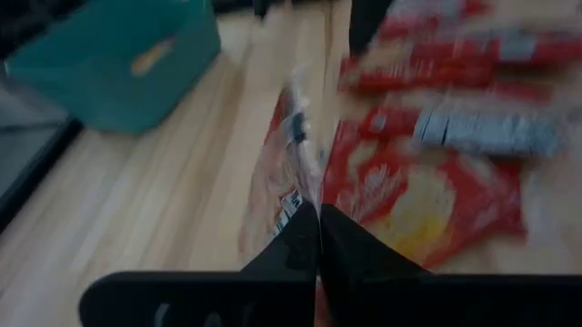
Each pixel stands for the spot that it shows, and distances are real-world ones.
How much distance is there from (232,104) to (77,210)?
227 millimetres

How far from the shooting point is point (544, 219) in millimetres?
219

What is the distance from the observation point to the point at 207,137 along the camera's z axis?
1.219ft

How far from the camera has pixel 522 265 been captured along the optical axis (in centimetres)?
20.4

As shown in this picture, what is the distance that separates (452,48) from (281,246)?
0.340 meters

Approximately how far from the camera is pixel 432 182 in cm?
23.4

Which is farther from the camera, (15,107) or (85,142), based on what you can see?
(15,107)

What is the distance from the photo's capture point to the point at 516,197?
221 mm

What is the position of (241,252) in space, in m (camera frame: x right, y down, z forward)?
(-0.046, 0.076, 0.261)

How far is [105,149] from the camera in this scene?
1.332 ft

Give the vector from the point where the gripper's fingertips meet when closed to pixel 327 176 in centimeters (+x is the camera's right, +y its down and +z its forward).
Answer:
(2.3, -0.9, 16.7)

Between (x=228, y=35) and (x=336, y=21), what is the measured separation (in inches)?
7.73

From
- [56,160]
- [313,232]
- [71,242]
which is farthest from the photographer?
[56,160]

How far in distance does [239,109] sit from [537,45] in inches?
13.21

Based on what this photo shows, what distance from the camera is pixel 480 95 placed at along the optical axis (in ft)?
0.918

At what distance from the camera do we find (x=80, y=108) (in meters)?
0.373

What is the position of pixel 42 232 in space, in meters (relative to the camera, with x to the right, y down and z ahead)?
(-0.286, 0.076, 0.333)

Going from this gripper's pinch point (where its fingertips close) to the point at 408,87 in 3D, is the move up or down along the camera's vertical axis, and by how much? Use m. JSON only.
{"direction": "up", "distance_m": 0.102}

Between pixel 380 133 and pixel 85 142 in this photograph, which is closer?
pixel 380 133

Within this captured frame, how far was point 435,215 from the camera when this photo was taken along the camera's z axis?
8.62 inches

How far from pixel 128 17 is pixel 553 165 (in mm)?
627

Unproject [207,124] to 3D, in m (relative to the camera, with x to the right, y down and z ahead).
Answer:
(-0.112, -0.054, 0.388)

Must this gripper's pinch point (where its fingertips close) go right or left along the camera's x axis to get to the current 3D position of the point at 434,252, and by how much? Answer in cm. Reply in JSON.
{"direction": "right", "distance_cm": 9.0}

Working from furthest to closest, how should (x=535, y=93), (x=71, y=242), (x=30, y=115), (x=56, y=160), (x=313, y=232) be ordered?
1. (x=30, y=115)
2. (x=56, y=160)
3. (x=71, y=242)
4. (x=535, y=93)
5. (x=313, y=232)

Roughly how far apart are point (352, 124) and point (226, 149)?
0.148 meters

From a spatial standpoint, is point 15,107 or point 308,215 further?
point 15,107

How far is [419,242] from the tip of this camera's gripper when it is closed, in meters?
0.137
